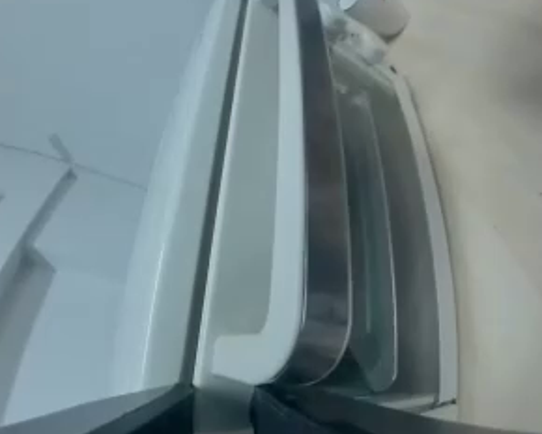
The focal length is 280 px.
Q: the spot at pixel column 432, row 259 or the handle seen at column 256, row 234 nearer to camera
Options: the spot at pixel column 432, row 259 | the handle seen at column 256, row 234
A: the handle seen at column 256, row 234
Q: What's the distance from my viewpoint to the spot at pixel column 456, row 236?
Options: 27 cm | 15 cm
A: 27 cm
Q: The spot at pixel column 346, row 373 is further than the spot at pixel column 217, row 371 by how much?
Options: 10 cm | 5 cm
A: 10 cm
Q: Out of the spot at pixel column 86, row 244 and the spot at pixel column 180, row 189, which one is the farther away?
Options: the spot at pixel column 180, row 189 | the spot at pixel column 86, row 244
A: the spot at pixel column 86, row 244
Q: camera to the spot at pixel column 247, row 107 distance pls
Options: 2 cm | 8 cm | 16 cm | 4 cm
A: 16 cm
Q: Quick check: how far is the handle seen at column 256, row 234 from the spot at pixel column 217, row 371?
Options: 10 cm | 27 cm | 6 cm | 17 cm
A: 6 cm
